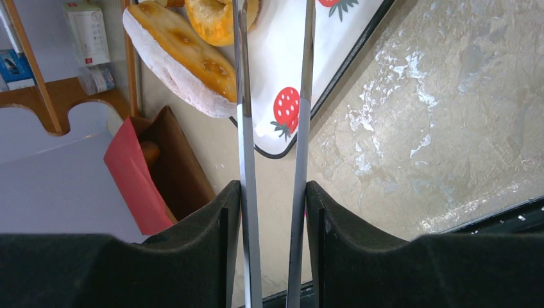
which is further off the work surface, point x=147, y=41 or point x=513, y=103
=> point x=147, y=41
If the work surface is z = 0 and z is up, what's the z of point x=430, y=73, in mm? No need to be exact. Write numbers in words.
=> zero millimetres
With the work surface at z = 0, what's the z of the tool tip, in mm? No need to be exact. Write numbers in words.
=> one hundred thirty-four millimetres
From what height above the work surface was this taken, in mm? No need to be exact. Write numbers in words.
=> two hundred nineteen millimetres
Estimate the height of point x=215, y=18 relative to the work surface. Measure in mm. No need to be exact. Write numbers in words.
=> thirty-nine millimetres
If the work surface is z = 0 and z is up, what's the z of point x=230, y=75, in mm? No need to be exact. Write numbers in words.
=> twenty-seven millimetres
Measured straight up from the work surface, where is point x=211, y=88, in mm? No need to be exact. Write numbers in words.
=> fifty-seven millimetres
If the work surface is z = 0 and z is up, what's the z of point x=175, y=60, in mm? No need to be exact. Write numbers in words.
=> sixty-eight millimetres
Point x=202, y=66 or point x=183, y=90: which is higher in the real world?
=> point x=183, y=90
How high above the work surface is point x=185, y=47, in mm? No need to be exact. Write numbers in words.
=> forty-eight millimetres
